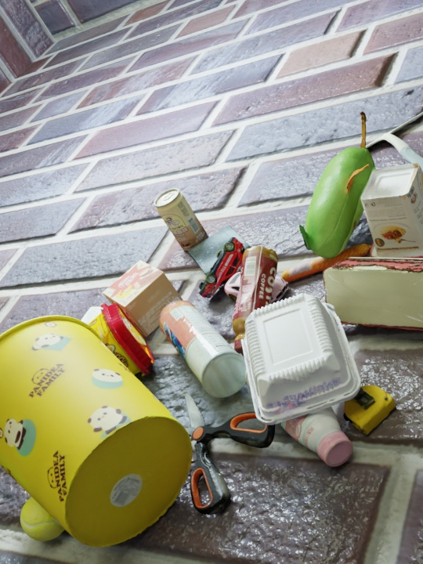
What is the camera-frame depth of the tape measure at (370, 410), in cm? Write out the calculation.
Edge pixels: (354, 426), (387, 392)
True span across the line of sight ≈ 5.9 cm
Span in the image = sqrt((387 - 354)^2 + (426 - 392)^2) = 47 px
Focal length ≈ 720 px
Distance from the camera = focal length * true span / span in the image = 720 * 5.9 / 47 = 90.4 cm
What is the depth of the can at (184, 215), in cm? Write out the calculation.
Edge pixels: (163, 192), (197, 245)
True span across the line of sight ≈ 12.1 cm
Span in the image = sqrt((197 - 163)^2 + (245 - 192)^2) = 63 px
Distance from the camera = focal length * true span / span in the image = 720 * 12.1 / 63 = 138.3 cm
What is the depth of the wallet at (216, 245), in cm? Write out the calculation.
Edge pixels: (196, 263), (239, 234)
True span across the line of sight ≈ 9.6 cm
Span in the image = sqrt((239 - 196)^2 + (263 - 234)^2) = 52 px
Distance from the camera = focal length * true span / span in the image = 720 * 9.6 / 52 = 132.9 cm
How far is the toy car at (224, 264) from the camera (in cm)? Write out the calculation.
Edge pixels: (237, 237), (203, 297)
True span across the line of sight ≈ 11.9 cm
Span in the image = sqrt((237 - 203)^2 + (297 - 237)^2) = 69 px
Distance from the camera = focal length * true span / span in the image = 720 * 11.9 / 69 = 124.2 cm
